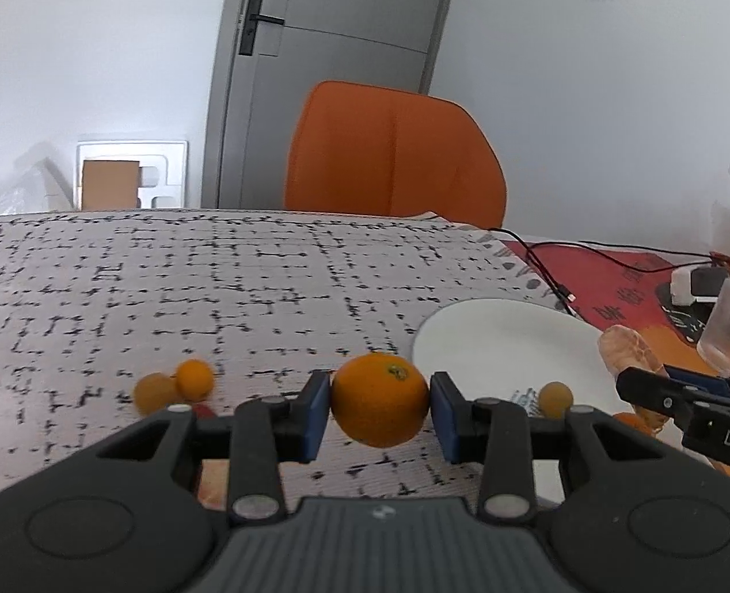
**closer one? pixel column 124, row 448 / pixel column 580, row 344**
pixel column 124, row 448

**Please estimate how far pixel column 580, row 344 lies from pixel column 426, row 468. Roughly is fine.**
about 181 mm

**Range to pixel column 681, row 78? Roughly is fine.**
about 643 mm

**How far back from the lens is pixel column 426, row 468? Roughly is fine.**
about 231 mm

**I'd like the distance from the camera to pixel column 549, row 430. Roughly is fine.**
about 92 mm

**Which is nearer to us in this shot, pixel column 286, row 421 or pixel column 196, row 171?**
pixel column 286, row 421

